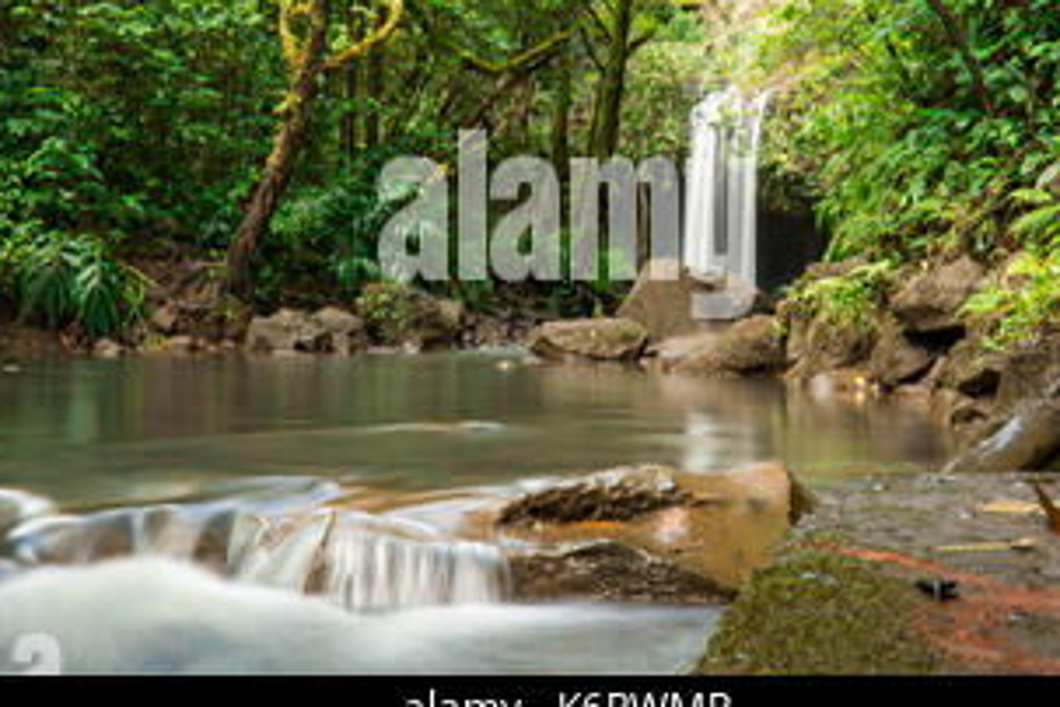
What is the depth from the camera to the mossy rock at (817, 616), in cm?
127.5
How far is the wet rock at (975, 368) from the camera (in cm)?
450.4
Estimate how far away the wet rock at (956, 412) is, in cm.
453.5
